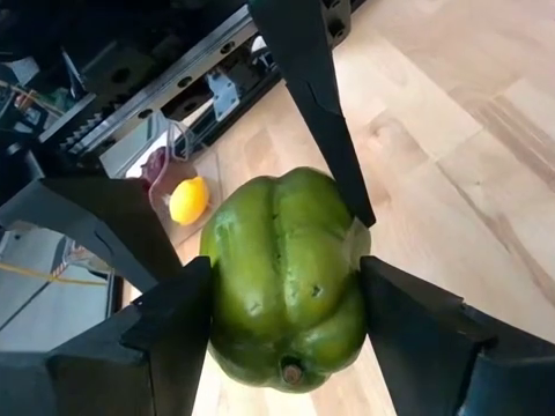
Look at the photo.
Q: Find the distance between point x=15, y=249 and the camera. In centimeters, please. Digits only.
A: 479.3
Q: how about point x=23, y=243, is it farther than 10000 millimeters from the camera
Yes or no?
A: no
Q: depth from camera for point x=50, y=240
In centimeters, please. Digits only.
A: 388.2
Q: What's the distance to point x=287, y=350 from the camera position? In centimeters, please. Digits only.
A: 9.6
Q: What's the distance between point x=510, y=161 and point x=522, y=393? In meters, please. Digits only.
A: 0.293
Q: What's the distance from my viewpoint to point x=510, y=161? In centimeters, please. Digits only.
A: 29.8
